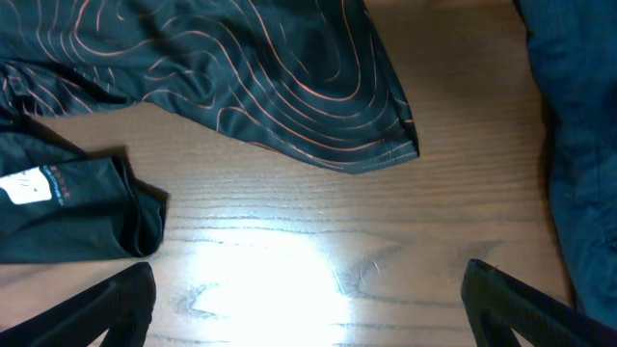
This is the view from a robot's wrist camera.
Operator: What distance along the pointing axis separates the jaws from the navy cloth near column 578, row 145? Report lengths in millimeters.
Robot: The navy cloth near column 578, row 145: 124 mm.
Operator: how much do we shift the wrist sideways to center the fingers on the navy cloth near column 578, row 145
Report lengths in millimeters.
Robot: Approximately 180 mm to the right.
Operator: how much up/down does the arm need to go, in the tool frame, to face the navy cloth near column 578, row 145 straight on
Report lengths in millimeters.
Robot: I'd say 2 mm up.
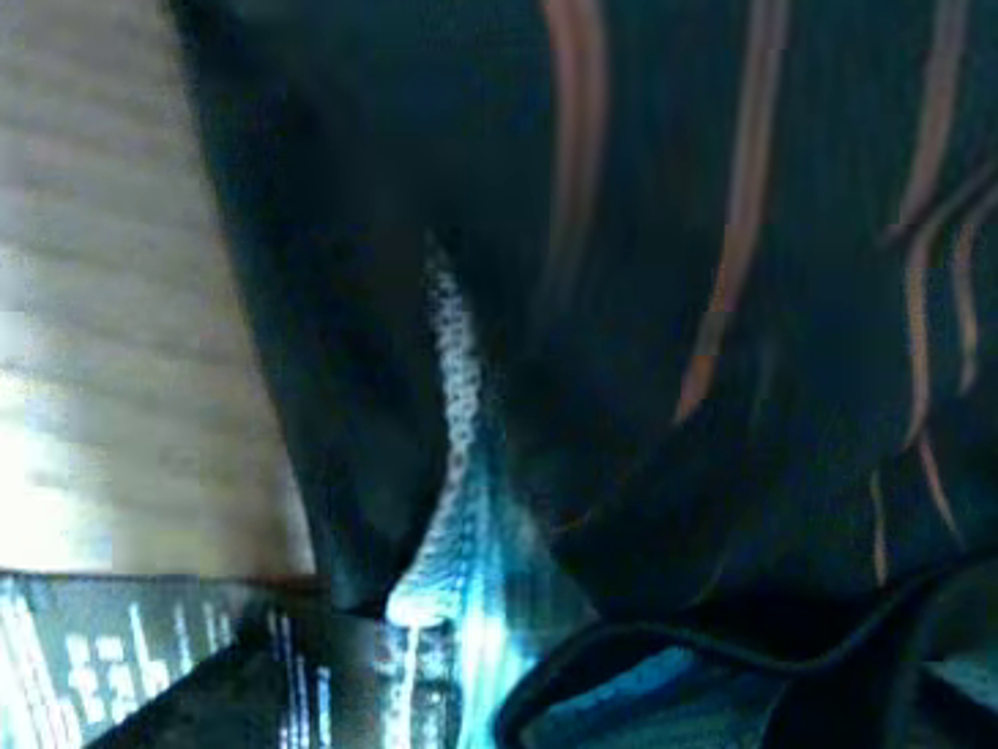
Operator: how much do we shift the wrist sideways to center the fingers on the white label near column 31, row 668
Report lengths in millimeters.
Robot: Approximately 57 mm to the left.
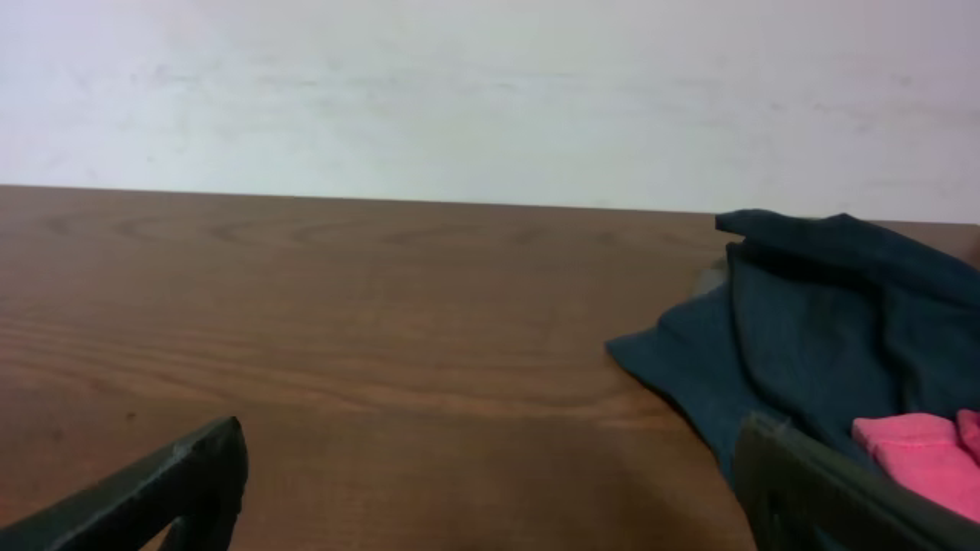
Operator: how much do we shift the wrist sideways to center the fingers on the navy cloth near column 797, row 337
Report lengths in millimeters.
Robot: Approximately 204 mm to the right.
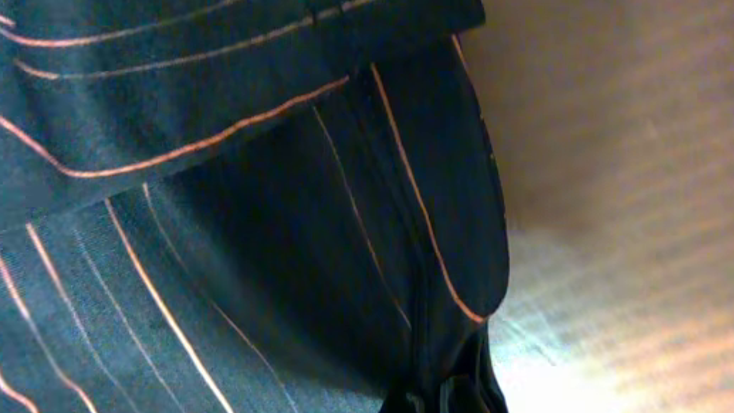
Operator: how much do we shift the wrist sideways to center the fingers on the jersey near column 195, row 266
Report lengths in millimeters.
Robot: Approximately 45 mm to the left.
